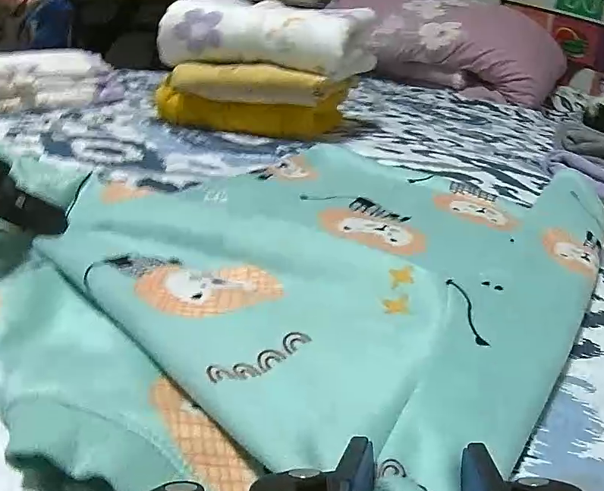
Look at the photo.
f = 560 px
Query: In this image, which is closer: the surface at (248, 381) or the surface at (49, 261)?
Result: surface at (248, 381)
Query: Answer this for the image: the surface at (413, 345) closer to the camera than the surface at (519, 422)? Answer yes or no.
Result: No
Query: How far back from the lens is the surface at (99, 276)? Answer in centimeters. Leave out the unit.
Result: 22.6
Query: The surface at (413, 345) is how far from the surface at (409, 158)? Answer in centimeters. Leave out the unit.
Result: 37.8
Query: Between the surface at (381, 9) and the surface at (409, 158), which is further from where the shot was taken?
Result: surface at (381, 9)
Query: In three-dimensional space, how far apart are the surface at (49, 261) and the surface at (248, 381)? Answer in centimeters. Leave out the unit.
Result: 13.2
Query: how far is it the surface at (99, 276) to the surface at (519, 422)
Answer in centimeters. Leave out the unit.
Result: 17.3
